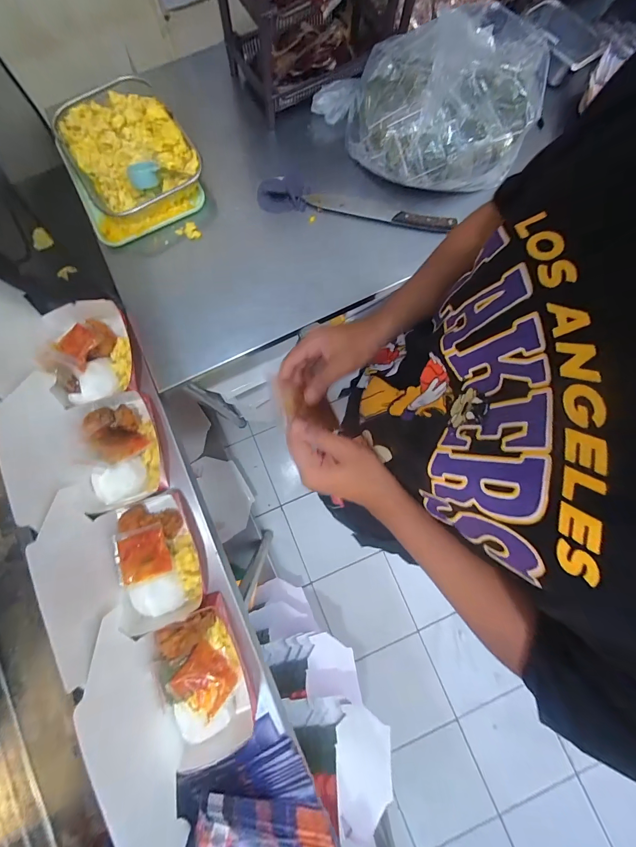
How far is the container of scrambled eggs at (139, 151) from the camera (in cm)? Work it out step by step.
Endpoints: (98, 87), (161, 229)
Physical span ~ 30.6 cm
Span in pixels = sqrt((161 - 98)**2 + (229 - 87)**2) = 155 px
Focal length ~ 350 px
Depth = focal length * physical span / span in pixels = 350 * 30.6 / 155 = 69.1 cm
